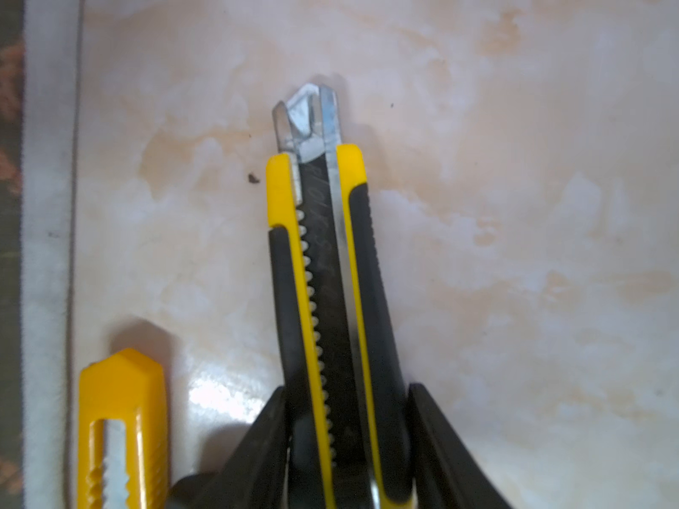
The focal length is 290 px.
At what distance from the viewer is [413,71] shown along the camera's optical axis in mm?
87

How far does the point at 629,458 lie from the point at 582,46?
5.04 inches

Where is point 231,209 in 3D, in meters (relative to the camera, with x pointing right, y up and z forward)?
(-0.035, 0.014, 0.094)

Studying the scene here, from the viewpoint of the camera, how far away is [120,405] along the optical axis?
0.091m

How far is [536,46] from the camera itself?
85mm

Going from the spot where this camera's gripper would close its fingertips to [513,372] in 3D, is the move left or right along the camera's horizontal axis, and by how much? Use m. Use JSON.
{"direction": "right", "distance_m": 0.055}

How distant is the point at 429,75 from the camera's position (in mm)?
87

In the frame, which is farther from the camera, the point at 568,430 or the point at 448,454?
the point at 568,430

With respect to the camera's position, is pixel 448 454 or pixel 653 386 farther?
pixel 653 386

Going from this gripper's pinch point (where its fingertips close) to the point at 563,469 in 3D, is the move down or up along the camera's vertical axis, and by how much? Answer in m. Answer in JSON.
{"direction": "down", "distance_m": 0.021}

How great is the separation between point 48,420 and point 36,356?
21mm

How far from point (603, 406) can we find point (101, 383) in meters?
0.162

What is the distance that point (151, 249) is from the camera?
96mm

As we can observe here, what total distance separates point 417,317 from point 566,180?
0.063m

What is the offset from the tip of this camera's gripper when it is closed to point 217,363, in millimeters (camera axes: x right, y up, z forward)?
(-45, 13, 2)

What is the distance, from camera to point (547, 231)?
90mm

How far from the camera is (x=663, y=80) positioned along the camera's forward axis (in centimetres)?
8.4

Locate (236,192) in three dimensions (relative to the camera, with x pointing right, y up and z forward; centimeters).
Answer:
(-3.4, 1.9, 9.3)

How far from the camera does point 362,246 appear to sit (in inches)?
3.29

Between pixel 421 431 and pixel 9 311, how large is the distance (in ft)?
0.453

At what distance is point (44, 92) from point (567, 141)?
16.8cm

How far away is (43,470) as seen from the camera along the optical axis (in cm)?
10.6

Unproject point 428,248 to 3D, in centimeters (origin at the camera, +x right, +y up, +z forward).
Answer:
(2.9, 0.2, 9.2)

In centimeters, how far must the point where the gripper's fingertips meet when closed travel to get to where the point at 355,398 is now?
1.3
